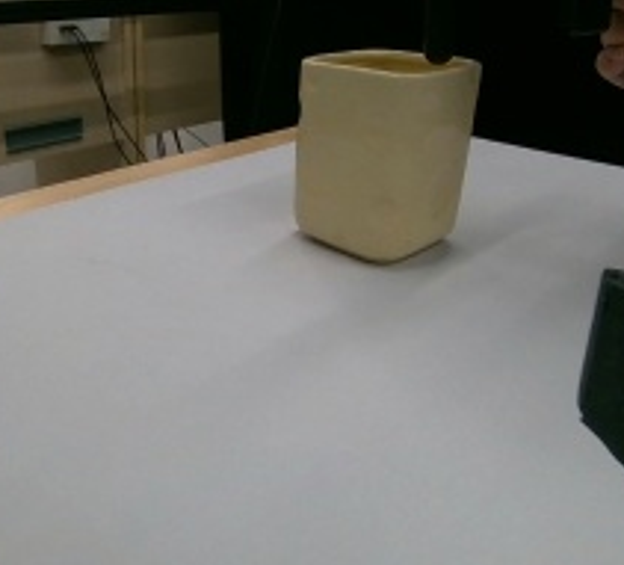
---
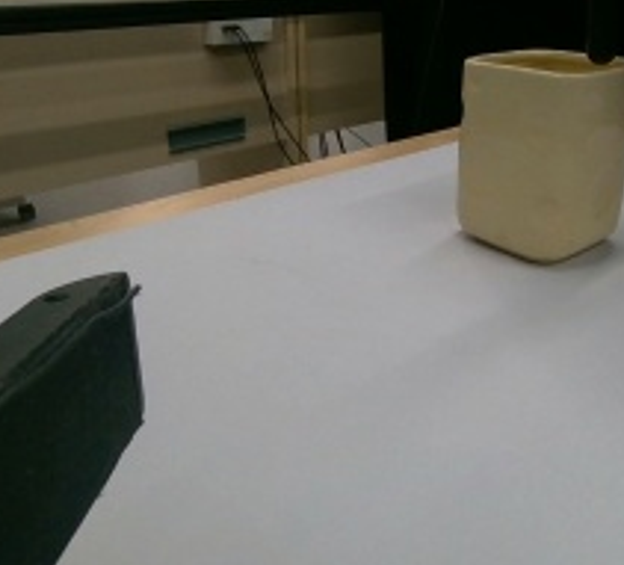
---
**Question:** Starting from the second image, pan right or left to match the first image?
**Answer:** right

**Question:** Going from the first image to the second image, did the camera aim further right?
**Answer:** no

